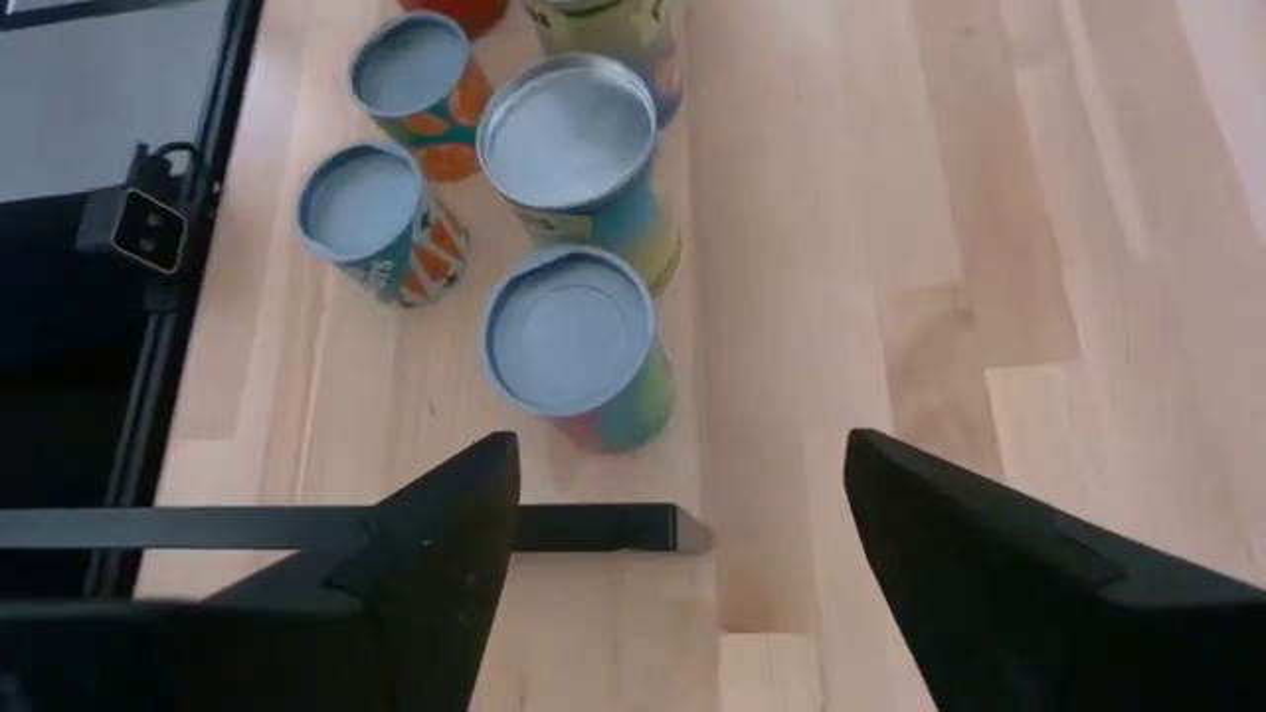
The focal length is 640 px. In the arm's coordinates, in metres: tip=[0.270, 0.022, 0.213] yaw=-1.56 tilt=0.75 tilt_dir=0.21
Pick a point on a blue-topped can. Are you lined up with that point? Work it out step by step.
Blue-topped can: at (578, 368)
Spot straight below the gripper: (738, 554)
Error right in the image ≈ -0.049 m
Error up in the image ≈ 0.056 m
Image right, in the arm's axes = (cos(yaw), sin(yaw)) = (cos(-1.56), sin(-1.56)) = (0.011, -1.000)
Image up, in the arm's axes = (-sin(yaw), cos(yaw)) = (1.000, 0.011)
Move = error right × image right + error up × image up = -0.049 × (0.011, -1.000) + 0.056 × (1.000, 0.011) = (0.055, 0.050) m
Target = tip + move = (0.270, 0.022) + (0.055, 0.050) = (0.325, 0.072) m
Distance to move = √(0.055² + 0.050²) = 0.074 m
Lined up (within 0.02 m)? 0.074 ≥ 0.02, so no
